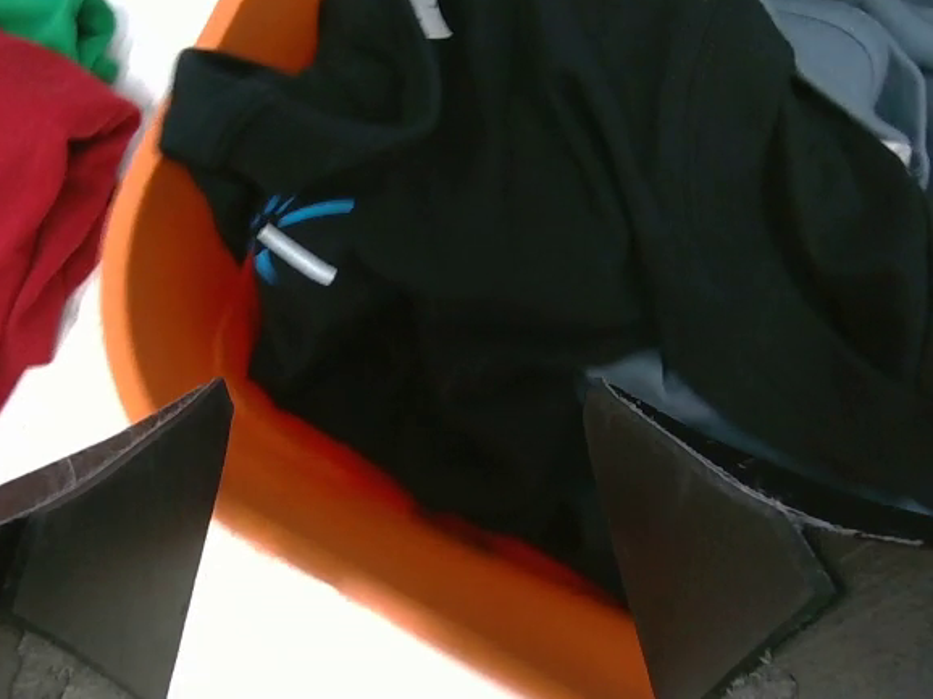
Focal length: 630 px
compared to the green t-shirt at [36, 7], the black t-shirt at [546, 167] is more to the right in this shot.
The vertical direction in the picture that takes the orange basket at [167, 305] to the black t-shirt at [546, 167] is up.
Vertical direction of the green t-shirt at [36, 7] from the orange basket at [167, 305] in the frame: up
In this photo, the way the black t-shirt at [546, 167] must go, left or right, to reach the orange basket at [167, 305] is left.
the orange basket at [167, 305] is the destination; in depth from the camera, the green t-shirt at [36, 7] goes closer
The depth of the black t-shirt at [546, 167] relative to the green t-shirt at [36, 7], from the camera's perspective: closer.
